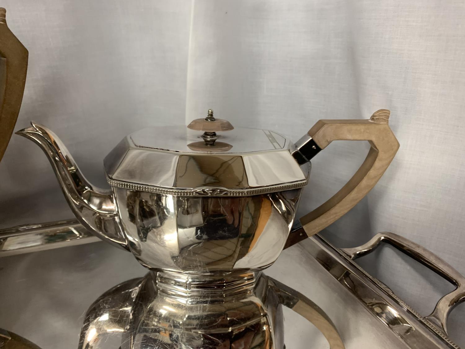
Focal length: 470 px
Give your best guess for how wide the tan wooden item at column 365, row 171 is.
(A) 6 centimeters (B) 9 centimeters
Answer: (A) 6 centimeters
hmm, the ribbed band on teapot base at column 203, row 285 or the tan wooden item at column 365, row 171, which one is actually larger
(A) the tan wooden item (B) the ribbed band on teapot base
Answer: (A) the tan wooden item
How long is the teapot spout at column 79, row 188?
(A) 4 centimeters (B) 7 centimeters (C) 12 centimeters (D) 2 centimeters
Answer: (C) 12 centimeters
